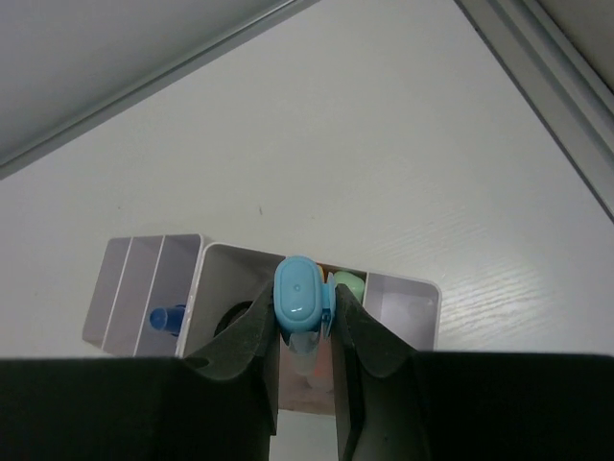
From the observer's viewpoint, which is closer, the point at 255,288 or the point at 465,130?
the point at 255,288

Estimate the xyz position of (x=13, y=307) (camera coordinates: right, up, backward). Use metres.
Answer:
(-0.353, -0.088, -0.442)

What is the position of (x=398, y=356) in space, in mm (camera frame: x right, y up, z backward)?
(18, -25, -77)

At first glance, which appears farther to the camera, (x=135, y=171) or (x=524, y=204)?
(x=135, y=171)

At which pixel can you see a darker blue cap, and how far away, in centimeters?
[165, 317], 23.4 centimeters

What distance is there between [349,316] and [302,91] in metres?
0.351

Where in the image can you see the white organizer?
(408,288)

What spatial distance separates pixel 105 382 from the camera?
1.30 inches

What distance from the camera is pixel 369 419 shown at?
6.6cm

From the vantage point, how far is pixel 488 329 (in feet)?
0.985

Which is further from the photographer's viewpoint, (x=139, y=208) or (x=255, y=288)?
(x=139, y=208)

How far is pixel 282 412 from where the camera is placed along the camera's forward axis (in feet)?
1.071

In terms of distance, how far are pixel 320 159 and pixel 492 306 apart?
20.6cm

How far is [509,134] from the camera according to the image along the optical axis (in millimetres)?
336

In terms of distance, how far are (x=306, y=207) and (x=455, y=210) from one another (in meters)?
0.137

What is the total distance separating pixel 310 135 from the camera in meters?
0.392

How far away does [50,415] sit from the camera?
0.031 m

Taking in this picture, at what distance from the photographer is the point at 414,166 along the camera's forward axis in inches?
13.88

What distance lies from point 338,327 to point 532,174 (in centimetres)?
29.0
